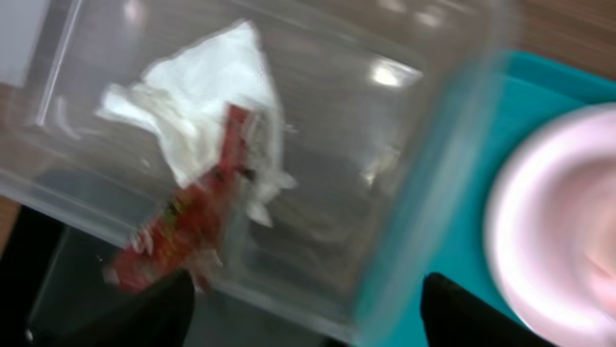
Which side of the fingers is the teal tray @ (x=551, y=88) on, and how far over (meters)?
0.183 meters right
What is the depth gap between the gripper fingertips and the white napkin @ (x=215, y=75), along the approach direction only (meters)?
0.162 meters
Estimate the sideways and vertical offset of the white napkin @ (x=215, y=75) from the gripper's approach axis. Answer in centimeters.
6.8 centimeters left, 3.7 centimeters up
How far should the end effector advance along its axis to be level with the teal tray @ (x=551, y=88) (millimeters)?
169 millimeters
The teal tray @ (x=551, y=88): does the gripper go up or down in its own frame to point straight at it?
up
